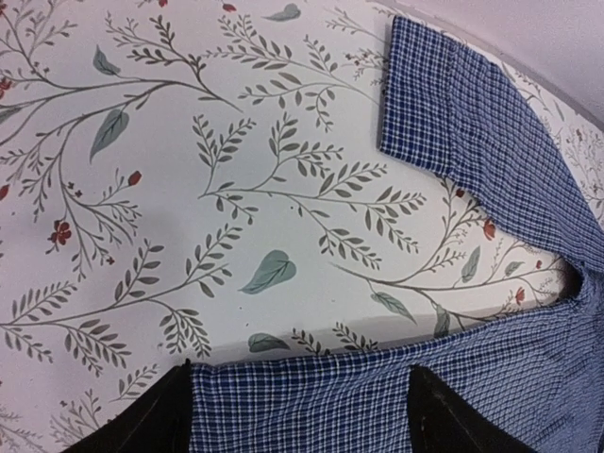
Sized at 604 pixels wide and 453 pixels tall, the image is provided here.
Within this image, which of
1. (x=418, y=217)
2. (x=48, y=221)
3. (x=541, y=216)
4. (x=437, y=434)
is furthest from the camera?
(x=541, y=216)

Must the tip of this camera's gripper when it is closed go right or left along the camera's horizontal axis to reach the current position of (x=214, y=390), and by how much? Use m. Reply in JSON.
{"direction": "left", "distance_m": 0.045}

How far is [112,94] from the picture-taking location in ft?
0.49

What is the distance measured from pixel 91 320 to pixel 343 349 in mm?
144

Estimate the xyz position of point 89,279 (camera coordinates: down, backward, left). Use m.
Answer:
(0.030, -0.142, 0.109)

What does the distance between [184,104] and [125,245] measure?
83 millimetres

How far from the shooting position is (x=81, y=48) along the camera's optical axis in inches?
5.71

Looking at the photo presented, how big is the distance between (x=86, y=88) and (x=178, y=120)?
0.06 meters

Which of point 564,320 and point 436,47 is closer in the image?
point 436,47

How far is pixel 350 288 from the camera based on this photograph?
184mm

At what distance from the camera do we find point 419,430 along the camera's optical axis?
0.08 m

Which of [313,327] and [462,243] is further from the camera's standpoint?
[462,243]

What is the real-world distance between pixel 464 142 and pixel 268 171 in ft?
0.47

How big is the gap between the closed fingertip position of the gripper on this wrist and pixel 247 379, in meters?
0.07

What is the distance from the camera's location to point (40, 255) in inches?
5.27

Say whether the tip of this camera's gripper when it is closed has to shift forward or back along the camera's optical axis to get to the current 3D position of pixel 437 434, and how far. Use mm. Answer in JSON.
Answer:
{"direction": "back", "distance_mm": 25}

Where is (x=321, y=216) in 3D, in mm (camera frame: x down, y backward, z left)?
(-3, -181, -13)

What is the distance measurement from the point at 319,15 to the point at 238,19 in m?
0.06

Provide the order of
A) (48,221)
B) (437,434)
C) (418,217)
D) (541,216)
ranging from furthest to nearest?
(541,216) > (418,217) > (48,221) > (437,434)

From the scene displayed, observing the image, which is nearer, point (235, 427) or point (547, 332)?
point (235, 427)

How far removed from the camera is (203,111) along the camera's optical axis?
16.6cm

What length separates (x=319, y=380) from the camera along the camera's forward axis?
164mm

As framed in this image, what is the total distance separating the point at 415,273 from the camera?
198 millimetres

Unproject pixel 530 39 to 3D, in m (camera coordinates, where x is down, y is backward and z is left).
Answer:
(-0.186, -0.232, -0.236)

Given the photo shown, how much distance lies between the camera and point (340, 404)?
0.570 feet

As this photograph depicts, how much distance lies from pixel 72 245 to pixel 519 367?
1.161 feet

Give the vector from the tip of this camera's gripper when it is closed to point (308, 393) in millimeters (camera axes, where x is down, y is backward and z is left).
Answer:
(44, -70, -5)
